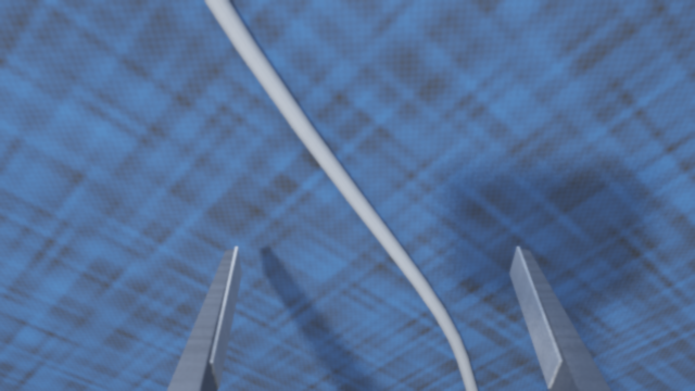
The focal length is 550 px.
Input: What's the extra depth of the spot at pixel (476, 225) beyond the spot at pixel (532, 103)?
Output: Along the depth axis, the spot at pixel (476, 225) lies beyond the spot at pixel (532, 103) by 2.6 cm.
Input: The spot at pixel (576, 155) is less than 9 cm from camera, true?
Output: No
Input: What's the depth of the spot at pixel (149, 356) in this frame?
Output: The spot at pixel (149, 356) is at a depth of 19.8 cm.
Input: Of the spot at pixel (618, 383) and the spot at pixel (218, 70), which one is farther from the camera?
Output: Out of the spot at pixel (218, 70) and the spot at pixel (618, 383), the one further from the camera is the spot at pixel (618, 383).
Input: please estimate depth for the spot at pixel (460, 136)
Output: In this image, the depth of the spot at pixel (460, 136) is roughly 14.1 cm.
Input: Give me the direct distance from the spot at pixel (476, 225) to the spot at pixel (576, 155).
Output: The spot at pixel (476, 225) and the spot at pixel (576, 155) are 3.4 cm apart.
